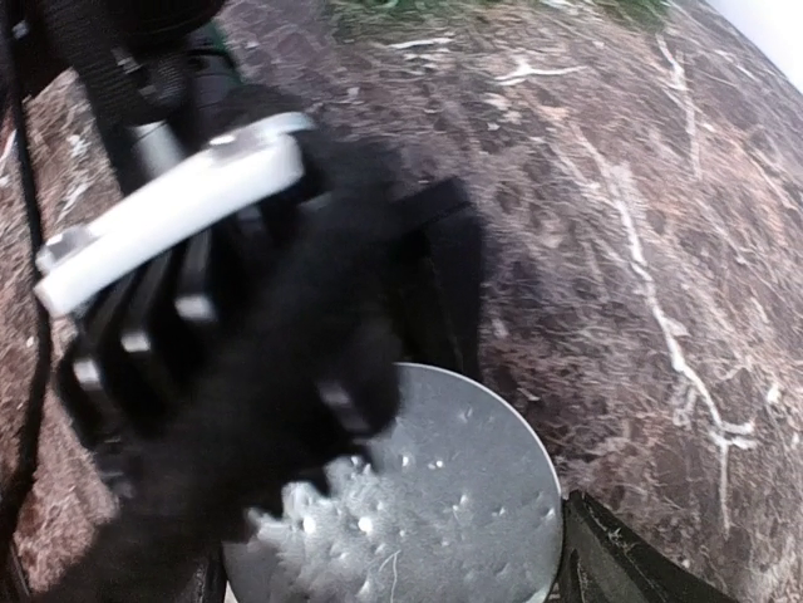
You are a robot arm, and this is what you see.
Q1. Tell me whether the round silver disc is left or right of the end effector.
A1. Right.

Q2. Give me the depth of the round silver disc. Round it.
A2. 0.09 meters.

